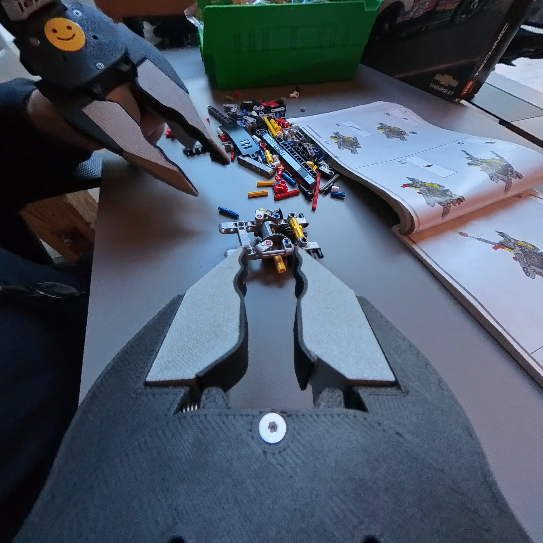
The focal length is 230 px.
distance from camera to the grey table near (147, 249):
0.22 m.
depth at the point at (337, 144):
0.30 m.
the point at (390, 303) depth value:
0.19 m.
